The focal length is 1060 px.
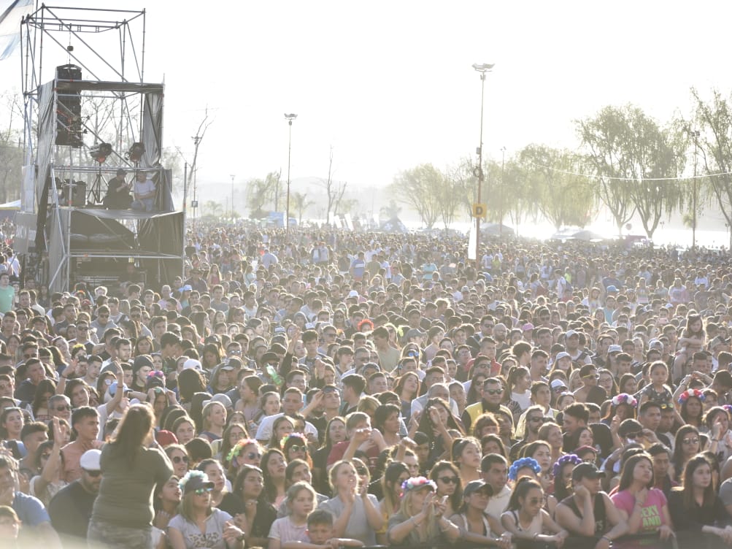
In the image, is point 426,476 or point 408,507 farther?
point 426,476

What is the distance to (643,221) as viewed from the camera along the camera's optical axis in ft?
233

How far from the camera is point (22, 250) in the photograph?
81.6 ft

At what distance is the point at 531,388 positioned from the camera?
10278 millimetres

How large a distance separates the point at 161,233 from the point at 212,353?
37.0 ft

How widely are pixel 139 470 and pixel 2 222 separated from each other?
196 feet

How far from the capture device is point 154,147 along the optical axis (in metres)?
22.2

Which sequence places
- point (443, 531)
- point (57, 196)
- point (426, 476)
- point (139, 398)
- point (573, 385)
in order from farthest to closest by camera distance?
point (57, 196) > point (573, 385) > point (139, 398) > point (426, 476) > point (443, 531)

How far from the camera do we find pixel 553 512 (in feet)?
22.5

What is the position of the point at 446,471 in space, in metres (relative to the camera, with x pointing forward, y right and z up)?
(6.79, 0.51, -1.26)

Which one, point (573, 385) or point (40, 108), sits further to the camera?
point (40, 108)

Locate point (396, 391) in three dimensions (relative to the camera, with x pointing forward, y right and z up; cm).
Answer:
(1004, 29, -110)

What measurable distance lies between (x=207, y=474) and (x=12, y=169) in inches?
2901

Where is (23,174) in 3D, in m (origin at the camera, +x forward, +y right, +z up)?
(25.36, -8.18, 2.40)

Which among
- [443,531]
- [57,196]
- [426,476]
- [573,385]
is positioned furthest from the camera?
[57,196]

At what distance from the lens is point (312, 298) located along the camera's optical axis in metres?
16.7

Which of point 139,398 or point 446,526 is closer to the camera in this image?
point 446,526

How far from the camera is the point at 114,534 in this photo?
573cm

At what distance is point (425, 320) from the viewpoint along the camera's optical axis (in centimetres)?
1623

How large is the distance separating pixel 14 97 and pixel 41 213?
122 feet

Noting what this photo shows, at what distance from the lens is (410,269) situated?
1171 inches

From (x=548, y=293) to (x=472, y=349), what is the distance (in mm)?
12451

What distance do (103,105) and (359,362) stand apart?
42.4 metres
